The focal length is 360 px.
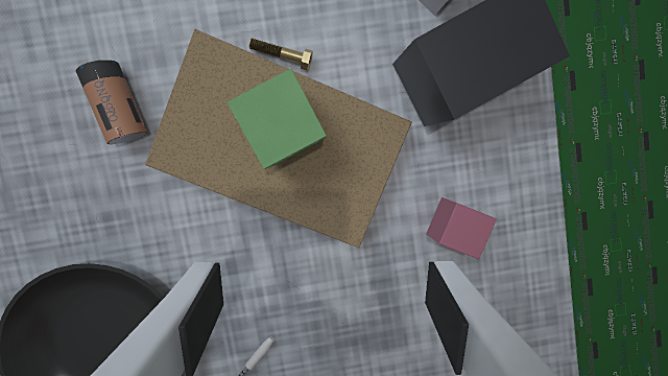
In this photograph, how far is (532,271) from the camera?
286 mm

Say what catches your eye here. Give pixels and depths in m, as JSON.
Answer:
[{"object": "box", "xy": [300, 184], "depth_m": 0.245}, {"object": "plug", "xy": [257, 355], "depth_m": 0.275}, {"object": "bowl", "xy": [72, 320], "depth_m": 0.267}, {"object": "block", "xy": [277, 119], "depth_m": 0.193}, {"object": "bolt", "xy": [283, 52], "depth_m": 0.249}, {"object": "battery", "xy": [111, 101], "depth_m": 0.232}]

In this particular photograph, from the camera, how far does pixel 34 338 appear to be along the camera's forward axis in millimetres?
259

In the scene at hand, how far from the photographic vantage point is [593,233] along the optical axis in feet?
3.36

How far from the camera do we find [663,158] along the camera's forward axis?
1.01 meters

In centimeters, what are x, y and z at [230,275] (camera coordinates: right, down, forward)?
(-7.9, 6.6, 27.3)

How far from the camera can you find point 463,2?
0.26m

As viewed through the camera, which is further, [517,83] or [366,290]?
[366,290]

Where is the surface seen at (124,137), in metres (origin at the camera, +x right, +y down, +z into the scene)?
(-0.140, -0.034, 0.240)

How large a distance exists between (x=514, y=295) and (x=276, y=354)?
0.639ft

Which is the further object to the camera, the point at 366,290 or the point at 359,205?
the point at 366,290

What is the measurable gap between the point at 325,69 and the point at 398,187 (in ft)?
0.34

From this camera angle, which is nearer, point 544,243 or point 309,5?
point 309,5

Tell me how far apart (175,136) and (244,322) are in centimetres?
14.8

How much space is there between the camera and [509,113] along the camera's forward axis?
272 mm

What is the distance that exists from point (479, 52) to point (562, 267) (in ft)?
0.62

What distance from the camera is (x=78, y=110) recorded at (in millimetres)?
255

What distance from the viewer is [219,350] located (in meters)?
0.28
